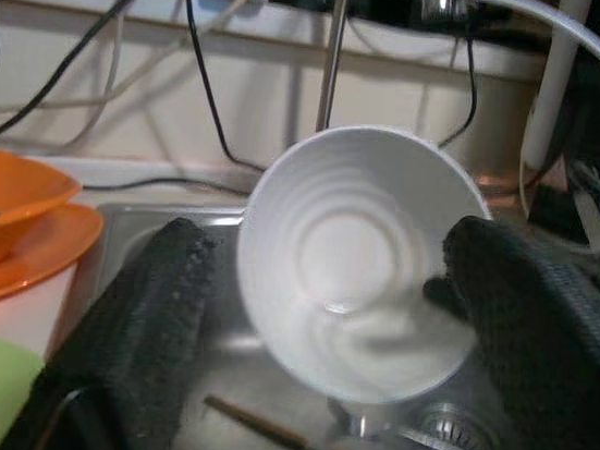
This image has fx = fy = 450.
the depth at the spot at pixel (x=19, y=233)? It's about 12 inches away.
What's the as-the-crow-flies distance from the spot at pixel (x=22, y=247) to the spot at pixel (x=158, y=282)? It's about 13 inches.
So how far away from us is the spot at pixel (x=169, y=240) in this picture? That's 3 inches.
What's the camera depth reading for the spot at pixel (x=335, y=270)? About 9 inches.
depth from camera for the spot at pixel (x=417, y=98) The camera is 26 inches from the spot at pixel (x=417, y=98).
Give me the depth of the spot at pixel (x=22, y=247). Somewhere near 13 inches.
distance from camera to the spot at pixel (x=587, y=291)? Approximately 3 inches.
